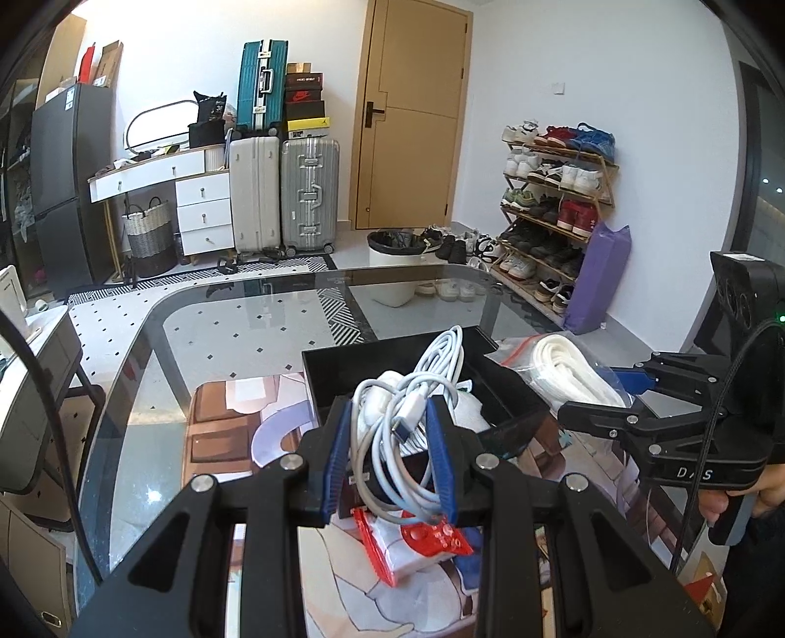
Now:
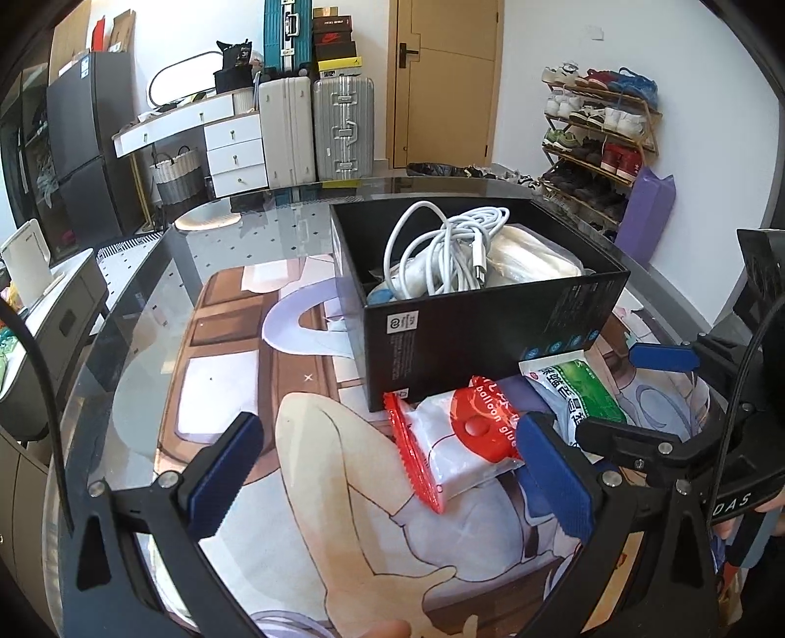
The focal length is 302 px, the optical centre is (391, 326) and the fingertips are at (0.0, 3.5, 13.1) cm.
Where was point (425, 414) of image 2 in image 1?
[382, 525]
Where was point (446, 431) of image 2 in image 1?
[397, 536]
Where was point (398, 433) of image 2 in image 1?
[364, 537]
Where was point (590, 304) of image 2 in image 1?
[514, 434]
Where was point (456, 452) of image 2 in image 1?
[404, 550]
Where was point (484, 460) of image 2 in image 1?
[422, 555]
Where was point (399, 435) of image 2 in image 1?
[365, 538]
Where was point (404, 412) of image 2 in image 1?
[367, 523]
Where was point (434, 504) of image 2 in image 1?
[390, 582]
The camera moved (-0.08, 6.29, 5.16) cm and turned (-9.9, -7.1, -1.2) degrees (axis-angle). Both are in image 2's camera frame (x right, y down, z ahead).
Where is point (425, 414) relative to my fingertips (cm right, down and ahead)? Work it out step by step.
Same point in image 1: (382, 525)
Lens distortion: too large to triangulate
Estimated depth ≈ 13.6 cm
Right of the camera ≈ 1.6 cm
Down from the camera ≈ 4.1 cm
Offset = (right, down, depth) - fingertips = (1.6, 4.1, 13.6) - (0.0, 3.5, 13.1) = (1.6, 0.6, 0.5) cm
Between the fingers? yes
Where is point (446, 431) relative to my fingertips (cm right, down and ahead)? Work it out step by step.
Same point in image 1: (397, 536)
Lens distortion: too large to triangulate
Estimated depth ≈ 12.9 cm
Right of the camera ≈ 2.5 cm
Down from the camera ≈ 4.7 cm
Offset = (right, down, depth) - fingertips = (2.5, 4.7, 12.9) - (0.0, 3.5, 13.1) = (2.5, 1.2, -0.2) cm
Between the fingers? maybe
